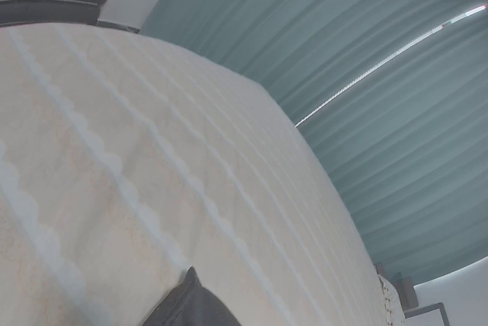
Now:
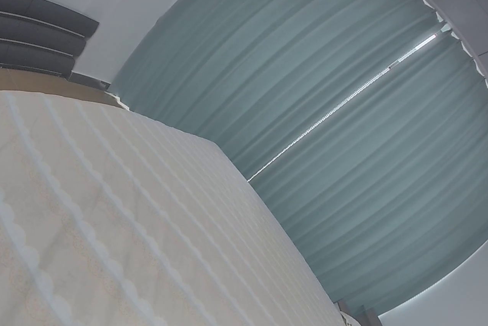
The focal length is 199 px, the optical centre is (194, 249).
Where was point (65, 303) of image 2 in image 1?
[152, 212]
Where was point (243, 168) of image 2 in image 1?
[289, 112]
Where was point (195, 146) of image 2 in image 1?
[243, 85]
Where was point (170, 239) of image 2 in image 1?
[240, 166]
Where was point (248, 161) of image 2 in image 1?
[294, 106]
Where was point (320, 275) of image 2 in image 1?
[361, 235]
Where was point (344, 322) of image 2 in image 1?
[382, 285]
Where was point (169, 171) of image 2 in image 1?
[227, 103]
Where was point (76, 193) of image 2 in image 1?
[147, 110]
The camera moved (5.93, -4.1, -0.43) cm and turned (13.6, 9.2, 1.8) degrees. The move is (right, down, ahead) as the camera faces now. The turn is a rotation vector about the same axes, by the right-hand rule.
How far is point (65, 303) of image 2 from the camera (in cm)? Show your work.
Same point in image 1: (152, 212)
Lens distortion: too large to triangulate
Depth by eye ≈ 16.5 cm
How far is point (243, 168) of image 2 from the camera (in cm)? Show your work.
Same point in image 1: (289, 112)
Lens distortion: too large to triangulate
Depth by eye ≈ 143.6 cm
